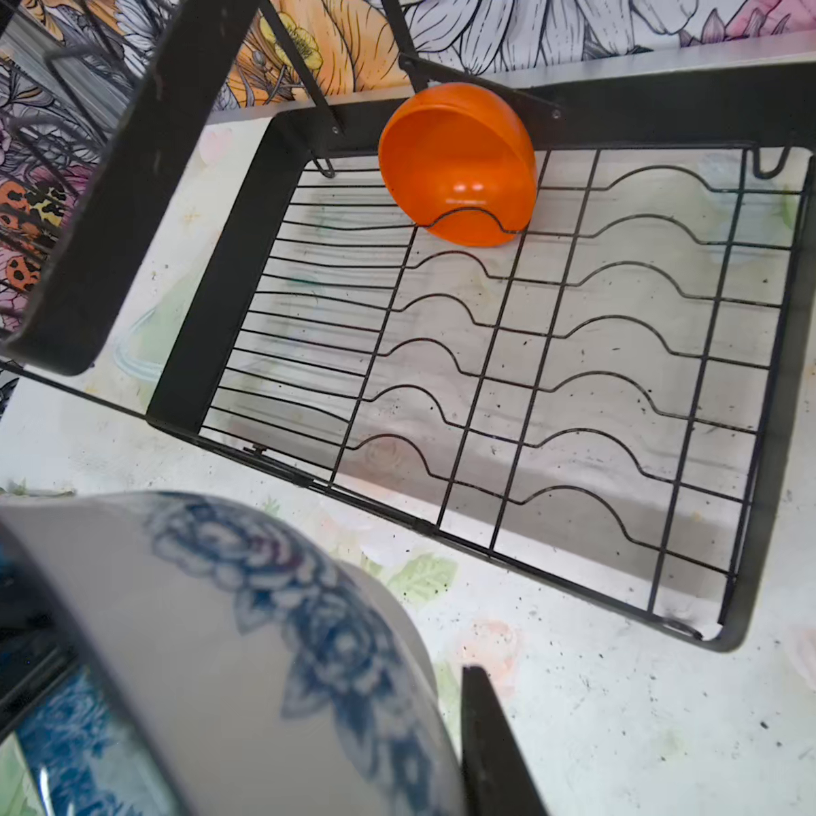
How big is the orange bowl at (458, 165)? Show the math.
Actual span ≈ 10.9 cm
Opposite edges: (411, 97), (513, 236)
Span in pixels = √((513 − 411)² + (236 − 97)²) = 172 px
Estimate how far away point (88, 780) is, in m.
0.11
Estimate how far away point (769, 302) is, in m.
0.26
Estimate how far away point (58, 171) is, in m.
0.63
